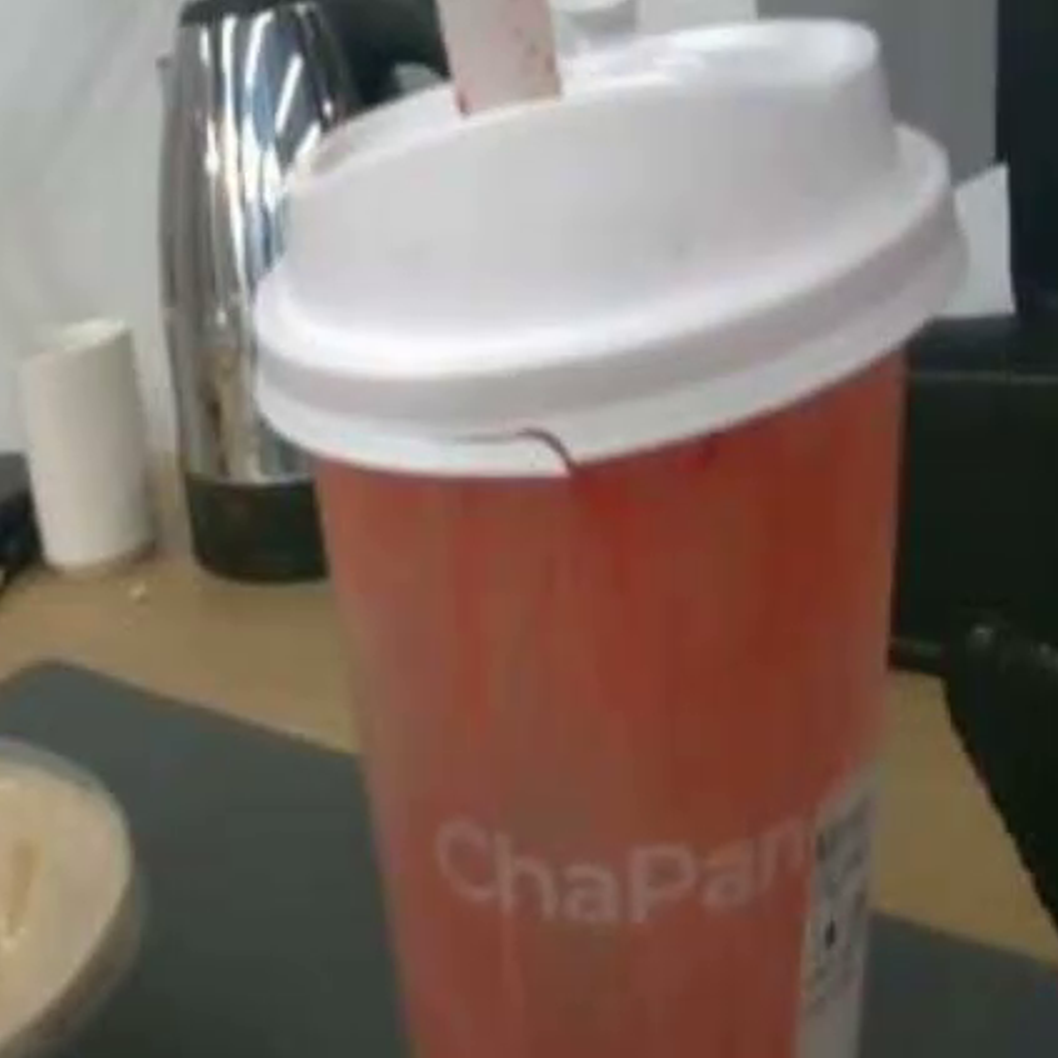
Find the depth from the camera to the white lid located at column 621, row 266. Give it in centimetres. Its depth is about 11.7 centimetres.
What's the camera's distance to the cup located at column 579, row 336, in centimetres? It's about 11.8 centimetres away.
